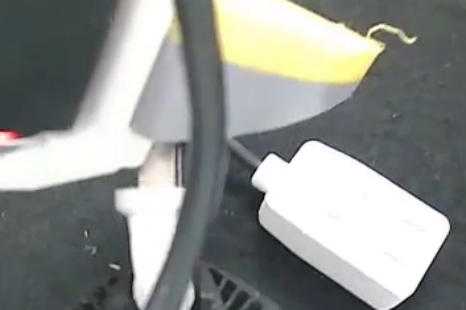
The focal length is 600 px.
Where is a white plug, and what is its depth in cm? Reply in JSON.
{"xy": [363, 231], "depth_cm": 16.4}
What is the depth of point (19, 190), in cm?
18.6
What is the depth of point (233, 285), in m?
0.12
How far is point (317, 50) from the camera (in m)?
0.11
